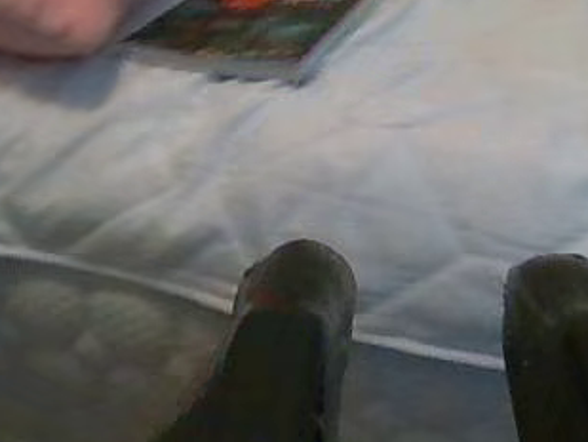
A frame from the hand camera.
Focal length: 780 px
Work out whether the surface at (377, 14) or the surface at (96, 241) is the more distant one.
A) the surface at (96, 241) B) the surface at (377, 14)
=> B)
What's the z-distance of the surface at (514, 27) from the camera?
A) 55.6 cm B) 82.3 cm
=> A)
Can you see whether the surface at (499, 229) or the surface at (314, 50) is farther from the camera?
A) the surface at (314, 50) B) the surface at (499, 229)
=> A)
Is the surface at (362, 239) further back in the scene than the surface at (318, 56)?
A) No B) Yes
=> A)
The surface at (96, 241) from the surface at (514, 27), distance?
A) 58.8 cm B) 32.5 cm
=> B)
Between the surface at (318, 56) and the surface at (377, 14), what's the distance?
A) 2.9 cm B) 15.6 cm C) 5.1 cm D) 8.9 cm
=> D)
